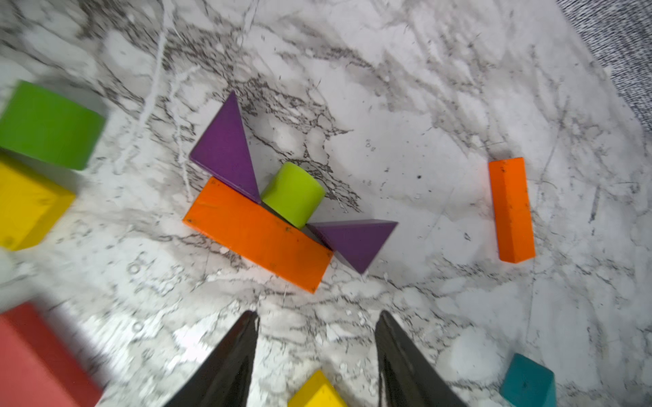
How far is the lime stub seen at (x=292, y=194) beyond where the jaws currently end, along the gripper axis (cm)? 6.6 cm
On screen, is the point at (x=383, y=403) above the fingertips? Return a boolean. False
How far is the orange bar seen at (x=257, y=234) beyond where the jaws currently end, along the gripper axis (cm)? 5.1 cm
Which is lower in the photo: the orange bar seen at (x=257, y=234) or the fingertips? The fingertips
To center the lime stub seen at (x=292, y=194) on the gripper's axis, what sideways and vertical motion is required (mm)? 17 mm to the left / 26 mm up
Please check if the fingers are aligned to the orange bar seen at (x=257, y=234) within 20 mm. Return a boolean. False
